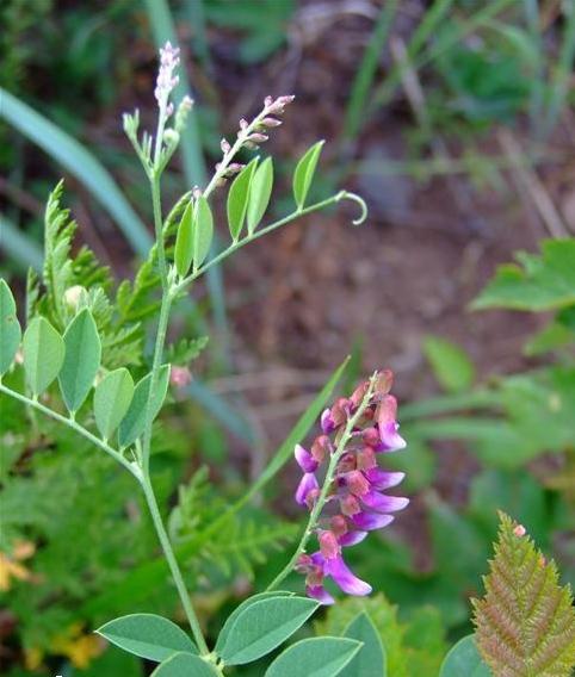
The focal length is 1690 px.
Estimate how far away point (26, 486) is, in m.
0.474
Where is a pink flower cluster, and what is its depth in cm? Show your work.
Position in the image: (350, 484)
Edges: (326, 603), (381, 372)
Apparent size = sqrt((381 - 326)^2 + (603 - 372)^2) = 237 px
Real size ≈ 5.2 cm
Distance from the camera = focal length * real size / apparent size = 1690 * 5.2 / 237 = 37.1 cm
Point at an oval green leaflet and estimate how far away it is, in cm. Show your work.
Position in the image: (80, 360)
Edges: (73, 411), (86, 308)
Apparent size = sqrt((86 - 73)^2 + (411 - 308)^2) = 104 px
Real size ≈ 2.3 cm
Distance from the camera = focal length * real size / apparent size = 1690 * 2.3 / 104 = 37.4 cm
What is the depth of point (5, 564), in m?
0.521
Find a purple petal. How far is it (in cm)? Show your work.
Position in the image: (346, 577)
Edges: (326, 560), (368, 594)
Apparent size = sqrt((368 - 326)^2 + (594 - 560)^2) = 54 px
Real size ≈ 1.2 cm
Distance from the camera = focal length * real size / apparent size = 1690 * 1.2 / 54 = 37.6 cm
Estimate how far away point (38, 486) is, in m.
0.477
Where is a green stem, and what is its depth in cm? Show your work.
Position in the image: (323, 489)
Edges: (273, 589), (376, 374)
Apparent size = sqrt((376 - 273)^2 + (589 - 374)^2) = 238 px
Real size ≈ 5.1 cm
Distance from the camera = focal length * real size / apparent size = 1690 * 5.1 / 238 = 36.2 cm
